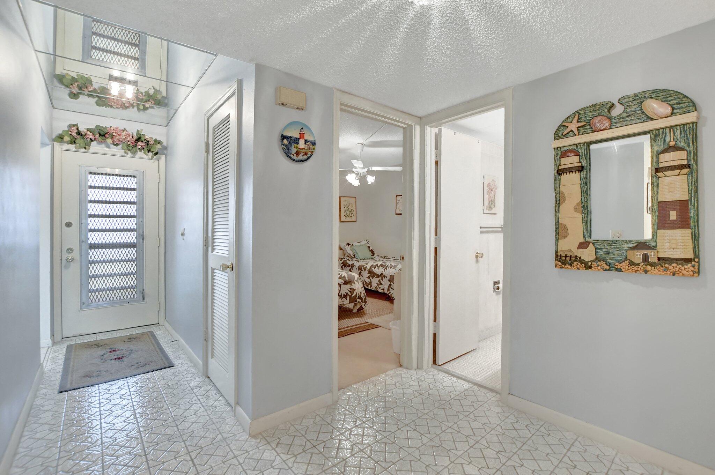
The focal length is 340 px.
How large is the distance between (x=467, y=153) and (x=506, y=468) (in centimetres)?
250

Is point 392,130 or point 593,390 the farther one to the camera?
point 392,130

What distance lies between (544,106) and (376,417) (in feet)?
7.23

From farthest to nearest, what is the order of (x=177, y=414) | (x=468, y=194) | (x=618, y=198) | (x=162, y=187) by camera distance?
(x=162, y=187) → (x=468, y=194) → (x=177, y=414) → (x=618, y=198)

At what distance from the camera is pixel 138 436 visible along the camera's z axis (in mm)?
1935

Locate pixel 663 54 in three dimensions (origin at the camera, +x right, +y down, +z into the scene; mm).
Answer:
(1502, -897, 1662)

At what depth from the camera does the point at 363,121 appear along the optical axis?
340 cm

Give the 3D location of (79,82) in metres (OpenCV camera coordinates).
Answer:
(-2.41, -1.34, 2.94)

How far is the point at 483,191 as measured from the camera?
3510mm

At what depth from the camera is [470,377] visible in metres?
2.72

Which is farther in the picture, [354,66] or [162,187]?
[162,187]

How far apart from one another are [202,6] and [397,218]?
18.3 feet

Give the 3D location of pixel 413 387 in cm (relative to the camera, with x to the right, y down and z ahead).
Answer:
(42, 113, 256)

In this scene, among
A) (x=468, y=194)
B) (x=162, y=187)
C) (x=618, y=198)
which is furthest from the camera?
(x=162, y=187)

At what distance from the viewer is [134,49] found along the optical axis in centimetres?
285

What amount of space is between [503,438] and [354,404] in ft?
3.06

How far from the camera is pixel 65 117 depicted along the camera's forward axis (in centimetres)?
344

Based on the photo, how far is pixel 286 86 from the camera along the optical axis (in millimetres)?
2070

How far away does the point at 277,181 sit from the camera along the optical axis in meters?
2.03

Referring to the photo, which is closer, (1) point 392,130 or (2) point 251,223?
(2) point 251,223

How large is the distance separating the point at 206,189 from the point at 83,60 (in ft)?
4.70

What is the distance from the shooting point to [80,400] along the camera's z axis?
7.61 ft

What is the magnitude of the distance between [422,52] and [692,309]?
1.83 metres
